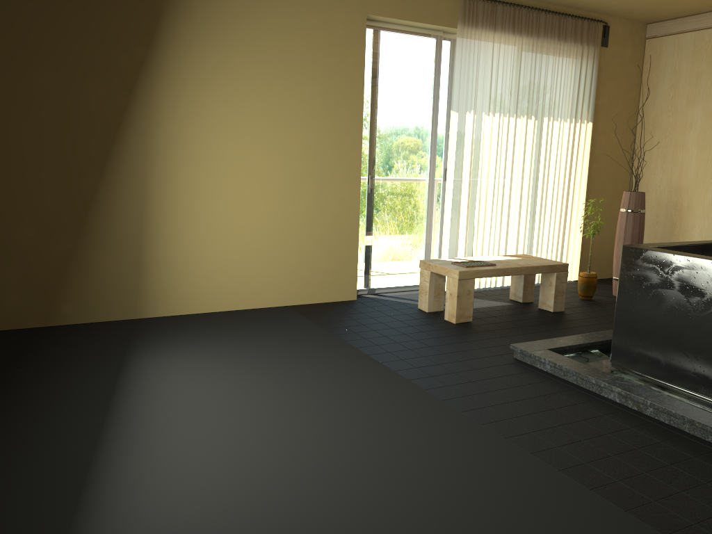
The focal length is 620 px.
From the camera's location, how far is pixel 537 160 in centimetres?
590

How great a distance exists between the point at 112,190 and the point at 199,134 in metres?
0.72

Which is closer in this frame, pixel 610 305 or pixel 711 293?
pixel 711 293

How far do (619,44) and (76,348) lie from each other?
569 cm

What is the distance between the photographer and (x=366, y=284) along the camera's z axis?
5.46m

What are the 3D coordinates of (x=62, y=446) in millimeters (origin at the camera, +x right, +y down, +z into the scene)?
(-1184, 762, 2484)

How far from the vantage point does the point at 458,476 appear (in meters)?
2.36

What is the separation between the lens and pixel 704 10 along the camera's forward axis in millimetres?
5756

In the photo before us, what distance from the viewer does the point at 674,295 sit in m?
3.27

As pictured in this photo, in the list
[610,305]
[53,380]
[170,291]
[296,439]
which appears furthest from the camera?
[610,305]

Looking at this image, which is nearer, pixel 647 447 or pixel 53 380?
pixel 647 447

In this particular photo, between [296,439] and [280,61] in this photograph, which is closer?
[296,439]

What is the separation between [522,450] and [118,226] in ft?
10.00

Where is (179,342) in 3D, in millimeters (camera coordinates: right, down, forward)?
(-1119, 536, 3897)

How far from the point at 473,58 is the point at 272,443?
3.99 meters

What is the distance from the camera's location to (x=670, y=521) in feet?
6.90

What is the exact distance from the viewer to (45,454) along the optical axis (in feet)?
7.93

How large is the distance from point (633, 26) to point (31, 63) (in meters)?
5.53

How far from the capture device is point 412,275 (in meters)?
5.68

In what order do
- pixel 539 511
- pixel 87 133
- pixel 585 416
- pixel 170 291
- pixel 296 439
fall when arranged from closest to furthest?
1. pixel 539 511
2. pixel 296 439
3. pixel 585 416
4. pixel 87 133
5. pixel 170 291

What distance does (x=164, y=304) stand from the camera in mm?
4487

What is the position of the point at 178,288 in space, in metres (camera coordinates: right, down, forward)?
(-1.30, 0.23, 4.52)

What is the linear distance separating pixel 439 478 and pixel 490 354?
163 cm
